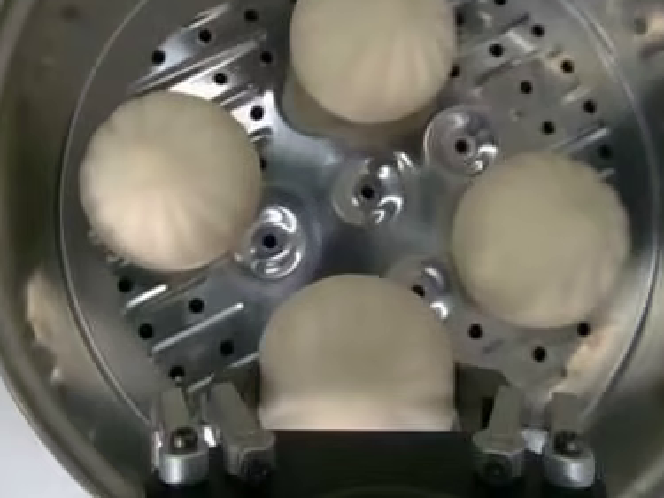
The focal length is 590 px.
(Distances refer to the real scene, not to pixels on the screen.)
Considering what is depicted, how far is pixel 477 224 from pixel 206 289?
122 millimetres

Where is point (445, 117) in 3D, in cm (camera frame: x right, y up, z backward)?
(5.3, 6.2, -27.7)

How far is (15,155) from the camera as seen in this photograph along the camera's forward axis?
8.43 inches

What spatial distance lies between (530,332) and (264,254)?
0.414ft

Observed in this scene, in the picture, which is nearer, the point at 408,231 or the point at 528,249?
the point at 528,249

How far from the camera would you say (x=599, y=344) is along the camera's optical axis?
26.2 cm

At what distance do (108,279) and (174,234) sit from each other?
0.172 feet

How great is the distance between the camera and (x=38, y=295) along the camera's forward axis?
226 millimetres

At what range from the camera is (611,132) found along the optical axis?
0.910 feet

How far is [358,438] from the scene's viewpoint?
16.3cm

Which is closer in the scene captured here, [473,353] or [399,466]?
[399,466]

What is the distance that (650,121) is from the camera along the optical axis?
26.6 cm

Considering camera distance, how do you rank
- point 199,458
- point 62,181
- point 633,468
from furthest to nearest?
1. point 62,181
2. point 633,468
3. point 199,458

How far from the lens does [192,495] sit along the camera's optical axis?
0.458 feet

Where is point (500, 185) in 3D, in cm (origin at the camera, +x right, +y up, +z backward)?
(6.9, 2.6, -24.3)

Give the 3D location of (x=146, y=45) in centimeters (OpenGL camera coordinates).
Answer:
(-8.7, 9.5, -27.1)

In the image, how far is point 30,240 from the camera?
0.759 ft

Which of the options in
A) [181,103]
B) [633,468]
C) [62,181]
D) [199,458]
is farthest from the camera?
[62,181]

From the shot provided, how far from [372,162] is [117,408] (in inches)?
6.05

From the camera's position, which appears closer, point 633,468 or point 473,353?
point 633,468

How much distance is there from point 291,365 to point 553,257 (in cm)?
11.2

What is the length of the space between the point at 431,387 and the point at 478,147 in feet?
0.38

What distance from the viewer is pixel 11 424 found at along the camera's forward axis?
39.6 cm
